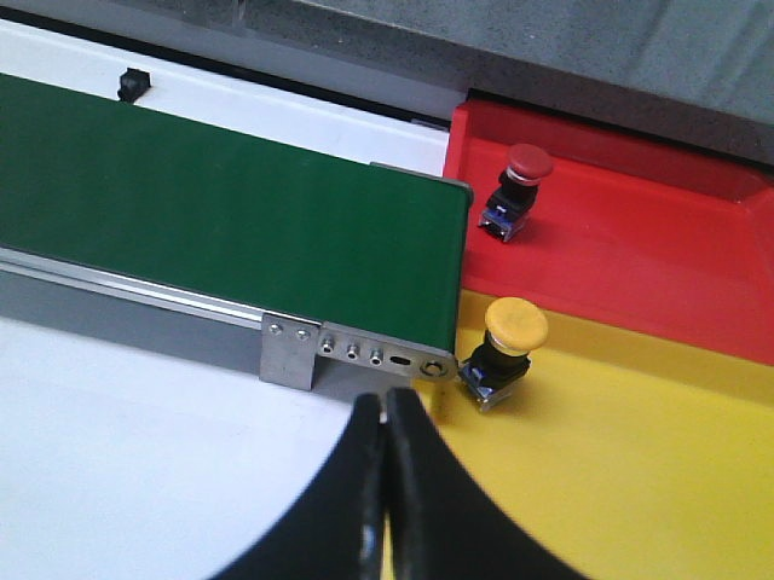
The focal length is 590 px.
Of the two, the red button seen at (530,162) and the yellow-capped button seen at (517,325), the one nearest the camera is the yellow-capped button.
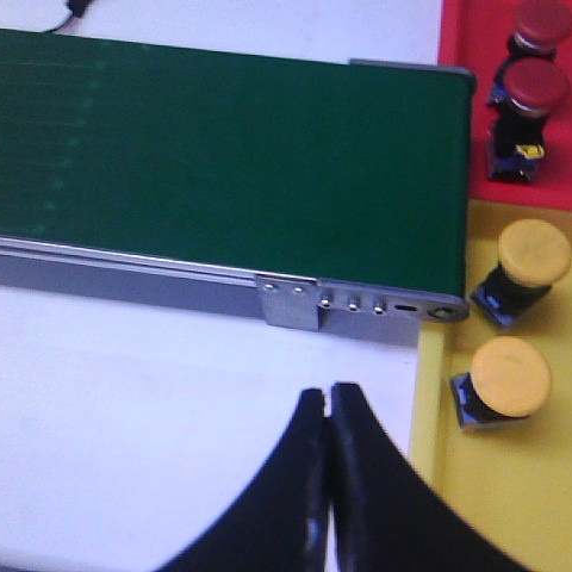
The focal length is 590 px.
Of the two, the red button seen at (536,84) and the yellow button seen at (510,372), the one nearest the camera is the yellow button.
